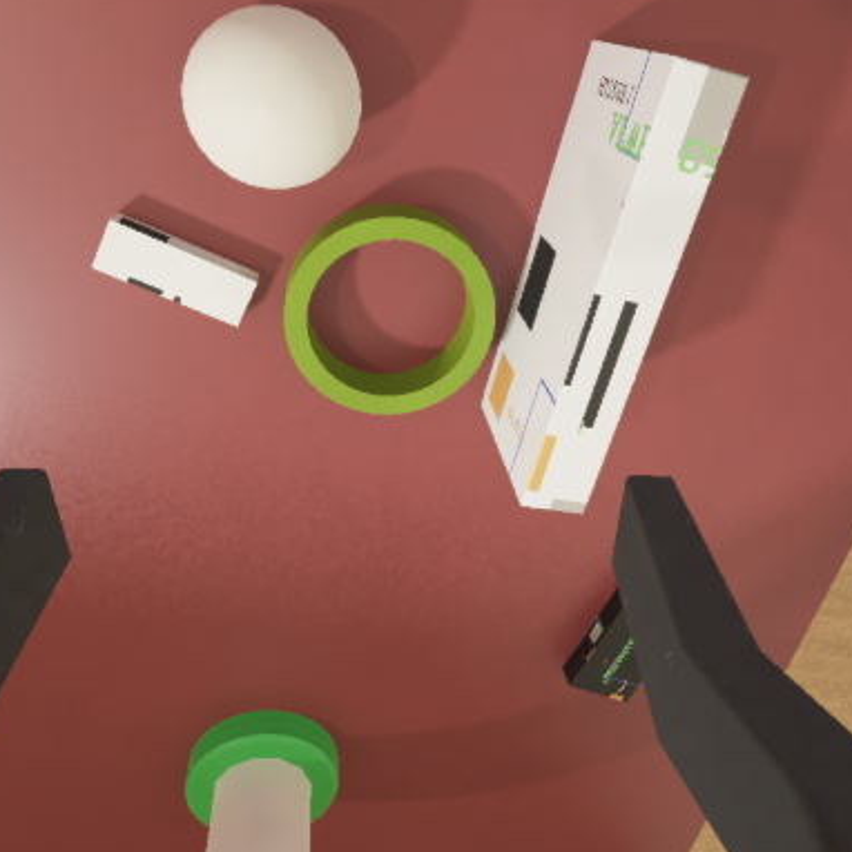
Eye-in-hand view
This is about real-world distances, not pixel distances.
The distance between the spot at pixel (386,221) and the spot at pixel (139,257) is 10.8 cm.
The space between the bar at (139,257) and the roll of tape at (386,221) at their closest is 1.4 cm.
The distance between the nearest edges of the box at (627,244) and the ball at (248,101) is 9.3 cm.
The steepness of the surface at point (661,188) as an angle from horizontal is 0 degrees.
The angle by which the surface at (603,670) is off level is 0 degrees.
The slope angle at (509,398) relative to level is 90 degrees.
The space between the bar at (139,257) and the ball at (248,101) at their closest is 4.7 cm.
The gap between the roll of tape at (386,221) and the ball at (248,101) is 2.7 cm.
